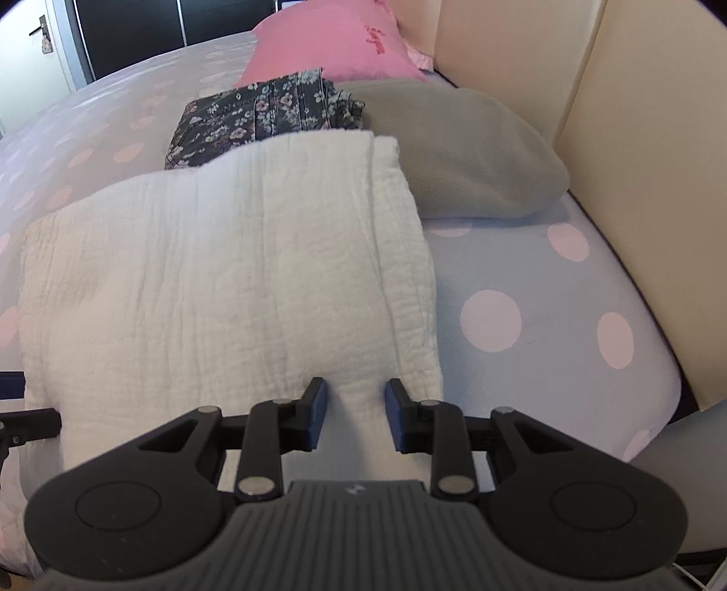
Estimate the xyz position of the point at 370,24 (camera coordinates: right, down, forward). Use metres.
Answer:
(0.025, -0.731, 0.655)

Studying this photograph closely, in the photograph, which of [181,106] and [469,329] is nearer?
[469,329]

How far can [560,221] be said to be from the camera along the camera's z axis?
1.454ft

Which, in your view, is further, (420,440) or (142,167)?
(142,167)

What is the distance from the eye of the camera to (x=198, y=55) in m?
0.926

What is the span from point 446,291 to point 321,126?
0.257 metres

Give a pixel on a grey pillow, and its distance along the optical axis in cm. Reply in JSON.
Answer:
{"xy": [464, 150], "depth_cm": 42.3}

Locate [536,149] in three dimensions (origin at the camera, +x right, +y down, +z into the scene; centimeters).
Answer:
(26.3, -23.7, 42.2)

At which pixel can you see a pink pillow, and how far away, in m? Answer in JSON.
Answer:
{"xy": [332, 50], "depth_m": 0.589}

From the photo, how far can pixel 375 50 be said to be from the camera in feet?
1.922

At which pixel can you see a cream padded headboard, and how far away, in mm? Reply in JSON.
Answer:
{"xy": [636, 159], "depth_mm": 329}

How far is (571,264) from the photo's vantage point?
39.9 centimetres

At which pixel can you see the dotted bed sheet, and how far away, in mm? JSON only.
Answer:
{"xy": [536, 318], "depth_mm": 350}

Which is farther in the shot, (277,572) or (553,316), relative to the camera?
(553,316)

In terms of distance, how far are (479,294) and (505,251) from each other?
8.4 centimetres

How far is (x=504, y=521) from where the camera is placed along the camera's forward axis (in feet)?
0.148

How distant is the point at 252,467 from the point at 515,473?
5.3cm

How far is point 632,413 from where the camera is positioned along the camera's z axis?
293mm

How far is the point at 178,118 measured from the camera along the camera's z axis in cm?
61.9

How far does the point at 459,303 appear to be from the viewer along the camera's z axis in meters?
0.354

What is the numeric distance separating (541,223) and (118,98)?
124.9 centimetres
